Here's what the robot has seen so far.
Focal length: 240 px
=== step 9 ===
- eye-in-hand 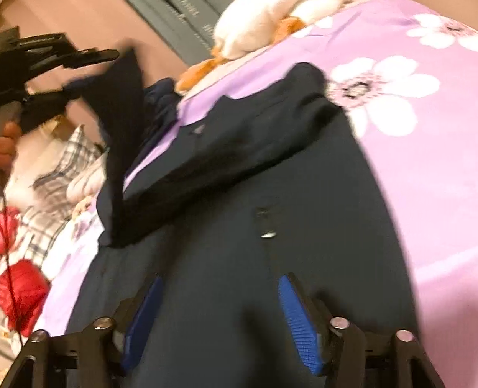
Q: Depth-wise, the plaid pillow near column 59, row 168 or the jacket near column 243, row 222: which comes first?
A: The jacket, I think.
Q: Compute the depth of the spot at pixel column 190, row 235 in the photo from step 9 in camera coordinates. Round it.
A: 11 inches, roughly.
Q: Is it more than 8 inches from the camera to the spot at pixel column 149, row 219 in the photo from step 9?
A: yep
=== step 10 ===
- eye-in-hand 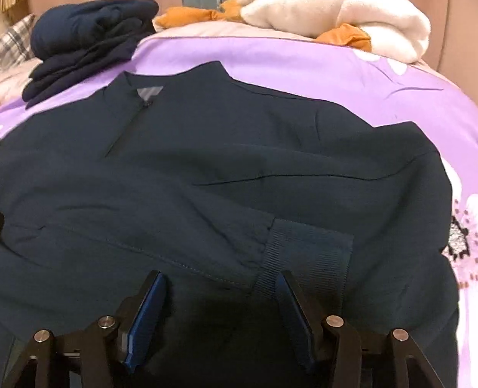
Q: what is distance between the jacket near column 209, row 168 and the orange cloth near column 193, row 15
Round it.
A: Somewhere around 28 inches.
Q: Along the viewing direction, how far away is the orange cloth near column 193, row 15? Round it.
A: Close to 23 inches.
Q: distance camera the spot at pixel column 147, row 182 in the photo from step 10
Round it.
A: Estimated at 6 inches.
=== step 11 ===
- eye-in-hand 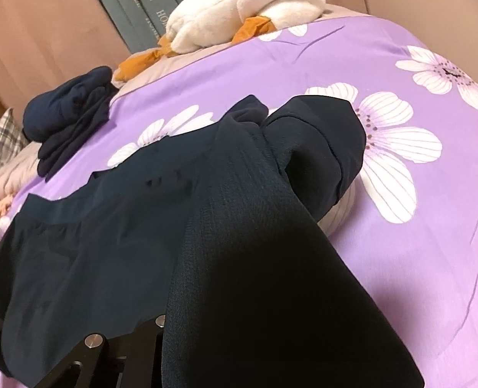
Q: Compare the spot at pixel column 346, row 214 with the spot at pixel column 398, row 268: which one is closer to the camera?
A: The spot at pixel column 398, row 268 is closer to the camera.
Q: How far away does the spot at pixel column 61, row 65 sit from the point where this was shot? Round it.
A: Close to 37 inches.
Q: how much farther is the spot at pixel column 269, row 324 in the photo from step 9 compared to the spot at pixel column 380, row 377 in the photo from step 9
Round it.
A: Something like 3 inches.
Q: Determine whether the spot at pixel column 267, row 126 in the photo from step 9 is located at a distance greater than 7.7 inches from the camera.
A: yep
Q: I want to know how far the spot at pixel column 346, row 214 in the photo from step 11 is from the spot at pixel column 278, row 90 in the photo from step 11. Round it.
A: That's roughly 10 inches.
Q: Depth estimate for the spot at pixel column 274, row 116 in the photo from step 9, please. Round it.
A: Close to 12 inches.
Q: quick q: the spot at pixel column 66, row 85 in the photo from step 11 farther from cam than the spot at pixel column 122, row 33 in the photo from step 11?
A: nope
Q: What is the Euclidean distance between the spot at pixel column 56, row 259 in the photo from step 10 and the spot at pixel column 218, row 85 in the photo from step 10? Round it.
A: Approximately 10 inches.
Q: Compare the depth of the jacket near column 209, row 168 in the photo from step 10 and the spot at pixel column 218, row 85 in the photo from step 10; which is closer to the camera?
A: The jacket near column 209, row 168 in the photo from step 10 is closer to the camera.
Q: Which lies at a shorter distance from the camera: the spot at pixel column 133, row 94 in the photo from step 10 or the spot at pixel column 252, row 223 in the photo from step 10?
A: The spot at pixel column 252, row 223 in the photo from step 10 is closer to the camera.
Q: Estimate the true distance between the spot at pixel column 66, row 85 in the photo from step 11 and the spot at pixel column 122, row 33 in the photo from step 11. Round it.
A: Estimated: 28 inches.
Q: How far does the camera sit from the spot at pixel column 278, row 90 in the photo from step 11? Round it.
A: Its depth is about 14 inches.
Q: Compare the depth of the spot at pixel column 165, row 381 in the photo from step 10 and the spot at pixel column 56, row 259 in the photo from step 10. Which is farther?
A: The spot at pixel column 56, row 259 in the photo from step 10, by depth.
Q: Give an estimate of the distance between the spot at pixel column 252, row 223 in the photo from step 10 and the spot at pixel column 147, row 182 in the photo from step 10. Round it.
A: Around 3 inches.
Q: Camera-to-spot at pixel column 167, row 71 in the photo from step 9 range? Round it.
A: It's 50 inches away.
